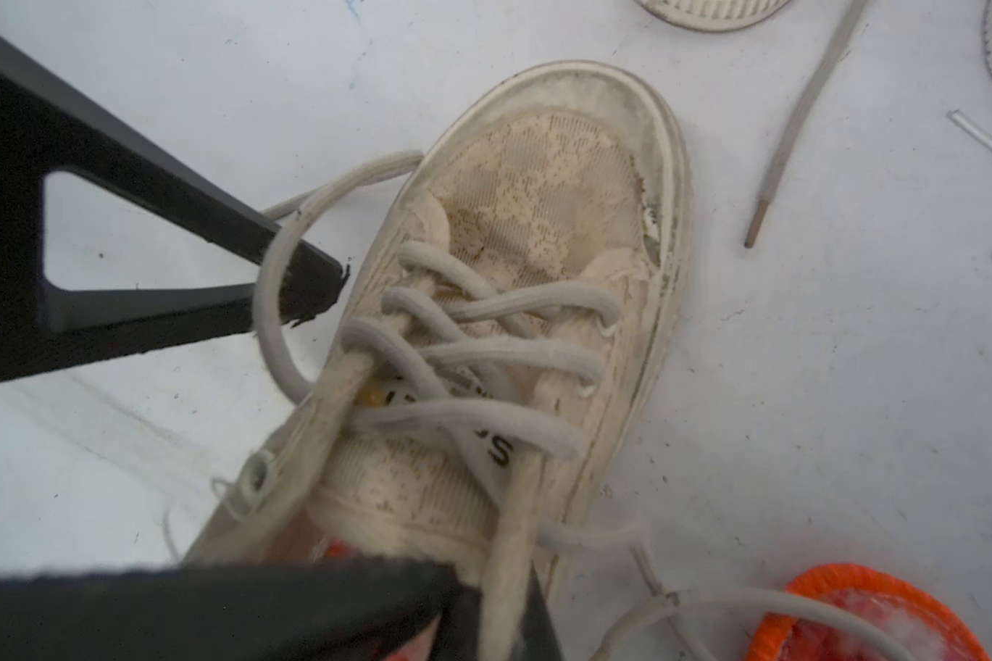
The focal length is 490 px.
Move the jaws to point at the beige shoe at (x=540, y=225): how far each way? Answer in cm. right by 1.2, up by 4.5
